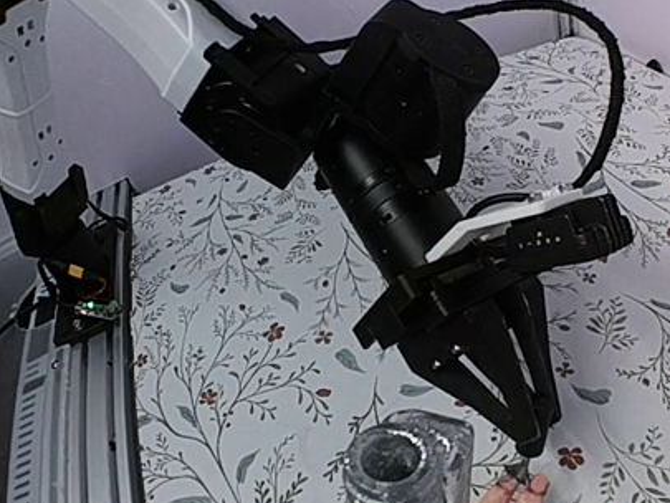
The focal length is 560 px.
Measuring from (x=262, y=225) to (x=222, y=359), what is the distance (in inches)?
6.98

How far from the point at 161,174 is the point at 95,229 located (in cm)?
16.4

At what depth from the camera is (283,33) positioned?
1.033 ft

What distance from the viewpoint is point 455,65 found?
251 millimetres

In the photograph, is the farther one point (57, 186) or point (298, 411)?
point (57, 186)

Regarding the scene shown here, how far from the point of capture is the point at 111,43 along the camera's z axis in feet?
2.189

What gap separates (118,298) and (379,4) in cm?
51.8

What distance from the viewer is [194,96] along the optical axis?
301mm

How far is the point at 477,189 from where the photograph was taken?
0.537 meters

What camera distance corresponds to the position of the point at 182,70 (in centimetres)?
29.4

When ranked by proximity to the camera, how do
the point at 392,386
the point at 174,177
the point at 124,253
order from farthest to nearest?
the point at 174,177
the point at 124,253
the point at 392,386

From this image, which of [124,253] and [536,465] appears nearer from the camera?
[536,465]

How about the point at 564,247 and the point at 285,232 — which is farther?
the point at 285,232

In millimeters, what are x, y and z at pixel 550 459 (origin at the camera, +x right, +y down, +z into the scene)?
(130, 128, 311)

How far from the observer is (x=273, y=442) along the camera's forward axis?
0.378m

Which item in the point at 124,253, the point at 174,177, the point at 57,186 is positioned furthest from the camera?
the point at 174,177

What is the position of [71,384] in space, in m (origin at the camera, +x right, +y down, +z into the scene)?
(-0.248, 0.122, 0.479)

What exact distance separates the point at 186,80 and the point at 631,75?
597 mm

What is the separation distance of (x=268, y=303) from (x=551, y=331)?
0.789 feet

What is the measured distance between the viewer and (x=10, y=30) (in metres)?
0.353

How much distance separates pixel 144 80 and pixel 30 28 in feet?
1.124

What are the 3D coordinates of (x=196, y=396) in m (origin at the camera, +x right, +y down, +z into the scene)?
(-0.112, 0.114, 0.431)

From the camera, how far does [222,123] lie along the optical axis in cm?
30.3
